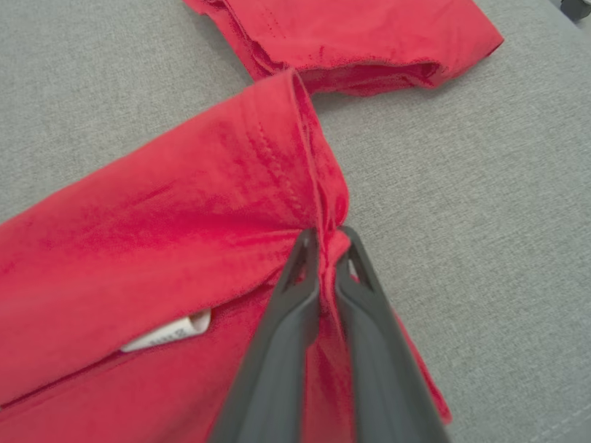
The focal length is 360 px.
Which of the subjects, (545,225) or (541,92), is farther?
(541,92)

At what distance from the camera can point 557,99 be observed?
205mm

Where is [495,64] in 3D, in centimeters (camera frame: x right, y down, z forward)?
(12.8, -10.0, 21.8)

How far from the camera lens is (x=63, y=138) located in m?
0.213

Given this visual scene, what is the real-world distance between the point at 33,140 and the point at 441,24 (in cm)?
24.7

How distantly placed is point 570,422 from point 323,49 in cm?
20.1

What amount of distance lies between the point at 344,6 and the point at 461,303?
0.170 meters

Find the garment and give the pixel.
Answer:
(138, 239)

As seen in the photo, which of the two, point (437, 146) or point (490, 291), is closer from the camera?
point (490, 291)

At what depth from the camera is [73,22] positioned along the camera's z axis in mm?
258

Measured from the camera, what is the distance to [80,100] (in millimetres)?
224

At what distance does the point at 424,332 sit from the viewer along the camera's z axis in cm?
16.7

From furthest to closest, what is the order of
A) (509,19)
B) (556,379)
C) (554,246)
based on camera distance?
1. (509,19)
2. (554,246)
3. (556,379)

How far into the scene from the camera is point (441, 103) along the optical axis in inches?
8.25

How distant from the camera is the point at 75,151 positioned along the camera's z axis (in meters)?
0.209

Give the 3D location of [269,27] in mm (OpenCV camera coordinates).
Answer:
(-13, -97, 175)

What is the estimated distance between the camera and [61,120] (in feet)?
0.717
